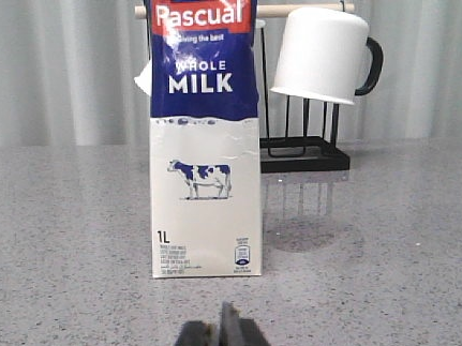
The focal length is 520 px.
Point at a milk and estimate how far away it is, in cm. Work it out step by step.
Location: (203, 139)
Edges: (149, 139), (259, 137)
Apparent size = √((259 - 149)² + (139 - 137)²) = 110 px
True size ≈ 6.6 cm
Distance = focal length · true size / apparent size = 520 · 6.6 / 110 = 31.2 cm
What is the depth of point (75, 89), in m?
0.743
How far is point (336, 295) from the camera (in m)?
0.335
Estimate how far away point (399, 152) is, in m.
0.695
